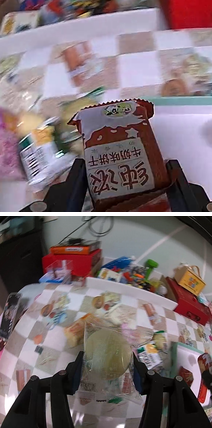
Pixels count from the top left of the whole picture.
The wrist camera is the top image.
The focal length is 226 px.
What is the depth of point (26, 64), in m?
0.377
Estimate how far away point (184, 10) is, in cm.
42.4
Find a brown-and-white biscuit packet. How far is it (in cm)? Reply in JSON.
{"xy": [119, 148], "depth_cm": 11.1}
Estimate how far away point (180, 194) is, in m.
0.086
